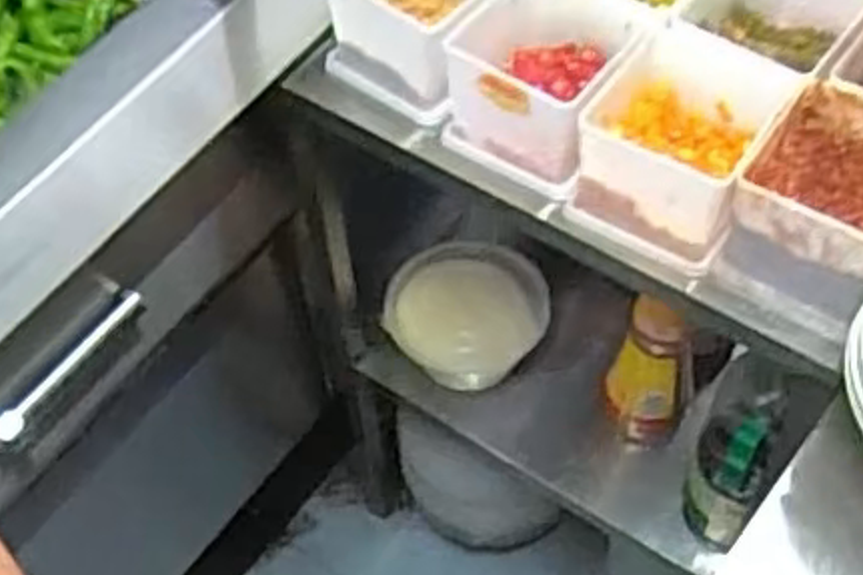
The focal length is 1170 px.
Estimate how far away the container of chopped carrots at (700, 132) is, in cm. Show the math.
Edge pixels: (728, 41), (619, 241)
Physical span ≈ 16.1 cm
Span in pixels = √((728 − 619)² + (241 − 41)²) = 228 px
Depth = focal length × physical span ÷ span in pixels = 1170 × 16.1 ÷ 228 = 82.6 cm
